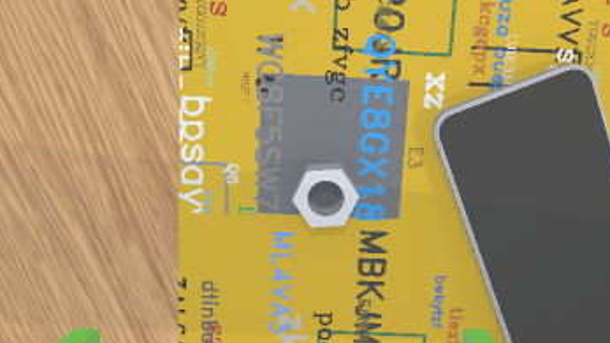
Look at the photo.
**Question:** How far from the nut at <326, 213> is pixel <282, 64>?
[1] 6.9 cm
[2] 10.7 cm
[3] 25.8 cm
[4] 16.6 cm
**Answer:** 1

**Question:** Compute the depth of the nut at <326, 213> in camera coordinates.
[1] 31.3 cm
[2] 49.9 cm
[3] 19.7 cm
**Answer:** 1

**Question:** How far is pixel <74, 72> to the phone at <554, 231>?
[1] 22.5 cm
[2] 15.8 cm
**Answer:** 1

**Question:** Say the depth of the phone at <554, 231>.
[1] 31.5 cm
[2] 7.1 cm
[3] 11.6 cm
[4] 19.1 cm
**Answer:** 1

